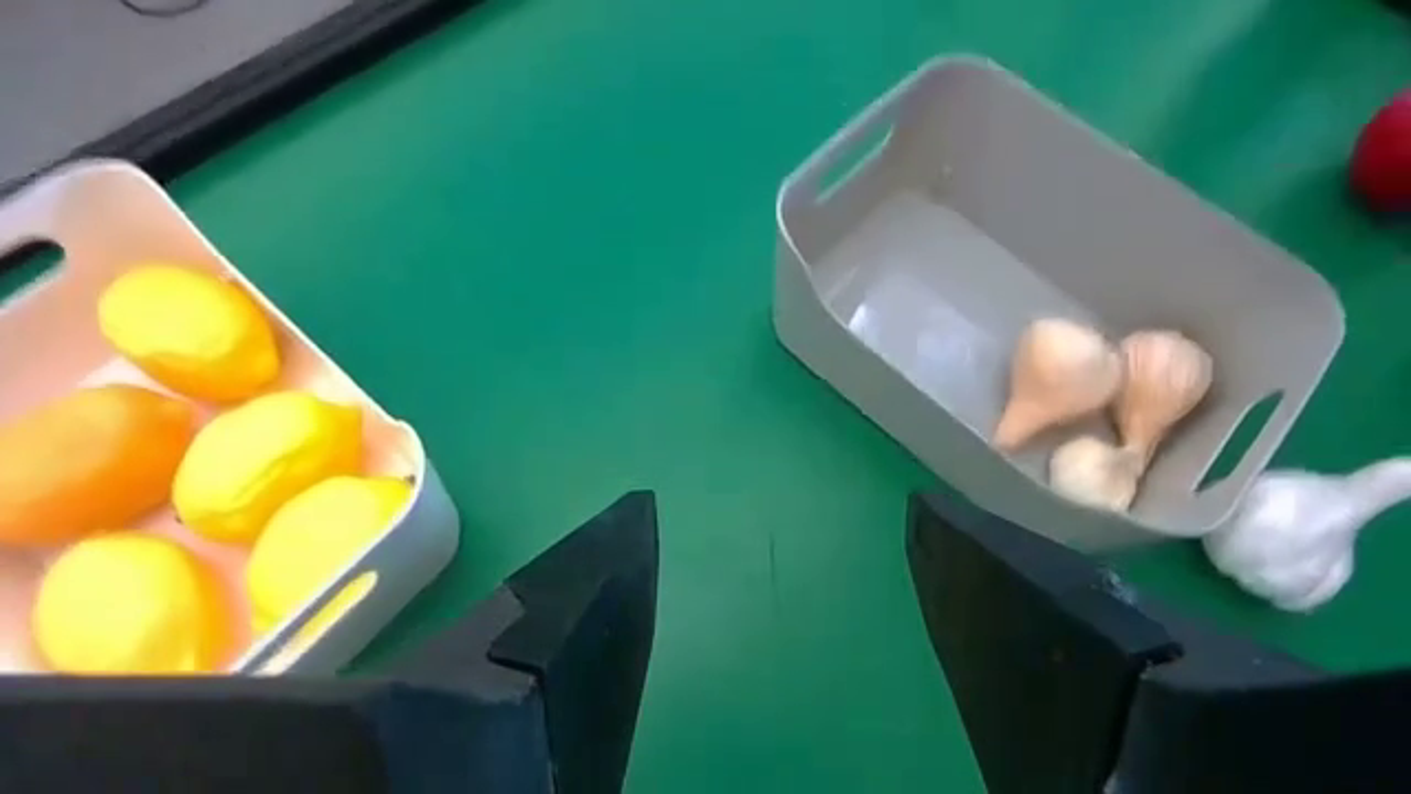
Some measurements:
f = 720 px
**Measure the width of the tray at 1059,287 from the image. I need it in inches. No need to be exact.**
8 in

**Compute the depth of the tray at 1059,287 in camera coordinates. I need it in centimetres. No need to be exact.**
36 cm

